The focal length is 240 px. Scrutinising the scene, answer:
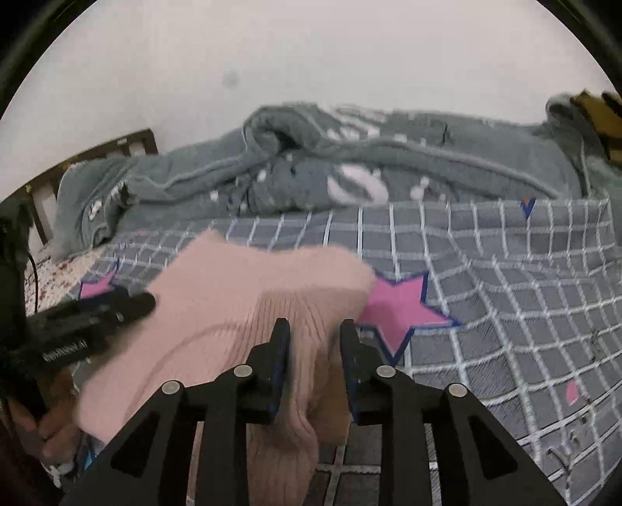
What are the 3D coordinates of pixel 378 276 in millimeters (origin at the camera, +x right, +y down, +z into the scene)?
(69, 12, 257)

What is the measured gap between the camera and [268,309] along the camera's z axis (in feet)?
0.47

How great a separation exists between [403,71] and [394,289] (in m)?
0.67

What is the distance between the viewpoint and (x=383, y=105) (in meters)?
0.58

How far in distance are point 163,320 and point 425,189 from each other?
36.2 centimetres

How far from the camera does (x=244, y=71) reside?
0.63 meters

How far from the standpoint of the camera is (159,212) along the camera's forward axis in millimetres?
438

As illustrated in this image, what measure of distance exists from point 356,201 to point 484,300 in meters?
0.23

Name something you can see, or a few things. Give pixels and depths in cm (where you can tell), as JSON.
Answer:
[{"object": "wooden headboard", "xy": [97, 155]}, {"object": "pink garment", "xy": [241, 311], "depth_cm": 15.8}]

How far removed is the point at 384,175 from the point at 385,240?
0.12m

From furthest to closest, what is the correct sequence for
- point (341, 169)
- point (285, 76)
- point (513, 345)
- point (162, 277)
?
point (285, 76), point (341, 169), point (162, 277), point (513, 345)

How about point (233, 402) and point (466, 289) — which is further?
point (466, 289)

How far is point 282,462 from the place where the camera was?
69mm

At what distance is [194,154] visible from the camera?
1.557 ft

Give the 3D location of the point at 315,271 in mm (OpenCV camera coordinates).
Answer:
(0, 5, 191)

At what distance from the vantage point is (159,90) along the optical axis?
71.1 centimetres

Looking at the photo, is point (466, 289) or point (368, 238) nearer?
point (466, 289)

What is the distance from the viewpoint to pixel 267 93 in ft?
2.20
